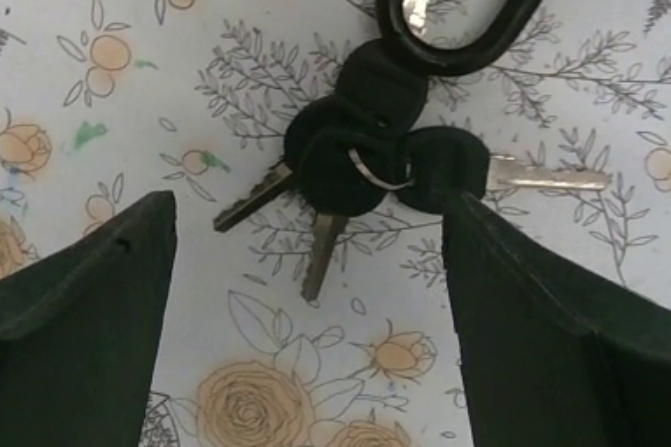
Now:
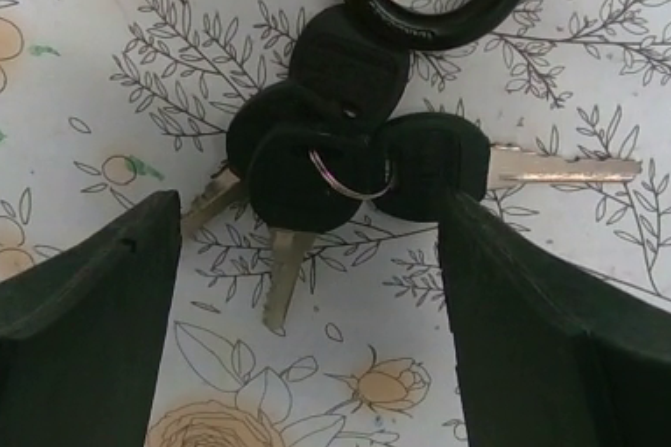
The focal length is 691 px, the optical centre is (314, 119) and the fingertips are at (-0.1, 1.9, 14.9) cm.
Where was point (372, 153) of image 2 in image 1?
[397, 155]
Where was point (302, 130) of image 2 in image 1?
[343, 132]
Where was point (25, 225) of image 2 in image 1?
[116, 203]
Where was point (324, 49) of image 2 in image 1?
[364, 72]
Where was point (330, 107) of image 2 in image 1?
[366, 116]
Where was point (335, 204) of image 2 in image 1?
[367, 192]
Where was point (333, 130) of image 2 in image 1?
[368, 132]
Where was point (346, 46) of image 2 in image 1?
[380, 70]
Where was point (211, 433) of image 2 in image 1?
[251, 390]
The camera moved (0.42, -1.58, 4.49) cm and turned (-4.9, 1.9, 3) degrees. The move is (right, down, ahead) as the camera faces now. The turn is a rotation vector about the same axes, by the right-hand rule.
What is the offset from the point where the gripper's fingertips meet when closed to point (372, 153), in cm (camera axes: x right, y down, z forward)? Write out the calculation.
In image 1: (397, 155)
Lens distortion: small
With the camera's turn undone = (397, 155) rotated by (4.9, -1.9, -3) degrees = (374, 92)
Disparity in y = 92 − 153 = -61 px
Pixels from centre = 92 − 119 = -27 px
Depth = (focal length × move down − pixels from centre × move ahead) / disparity = (691 × (-1.58) − (-27) × 4.49) / (-61) = (-1091.78 − (-121.23)) / (-61) = -970.55 / (-61) = 15.9 cm
Right of the camera = (x − centre x) × depth / focal length = (372 − 314) × 15.9 / 691 = 1.3 cm
Down from the camera = (y − centre y) × depth / focal length = (153 − 119) × 15.9 / 691 = 0.8 cm
From the fingertips = (right, down, depth) − fingertips = (1.3, 0.8, 15.9) − (-0.1, 1.9, 14.9) = (1.4, -1.1, 1.0) cm
Is that point where the fingertips would close? no
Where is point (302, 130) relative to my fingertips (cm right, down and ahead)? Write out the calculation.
In image 1: (343, 132)
Lens distortion: small
With the camera's turn undone = (343, 132) rotated by (4.9, -1.9, -3) degrees = (319, 72)
Disparity in y = 72 − 130 = -58 px
Pixels from centre = 72 − 119 = -47 px
Depth = (focal length × move down − pixels from centre × move ahead) / disparity = (691 × (-1.58) − (-47) × 4.49) / (-58) = (-1091.78 − (-211.03)) / (-58) = -880.75 / (-58) = 15.2 cm
Right of the camera = (x − centre x) × depth / focal length = (302 − 314) × 15.2 / 691 = -0.3 cm
Down from the camera = (y − centre y) × depth / focal length = (130 − 119) × 15.2 / 691 = 0.2 cm
From the fingertips = (right, down, depth) − fingertips = (-0.3, 0.2, 15.2) − (-0.1, 1.9, 14.9) = (-0.2, -1.7, 0.3) cm
Is that point where the fingertips would close? maybe
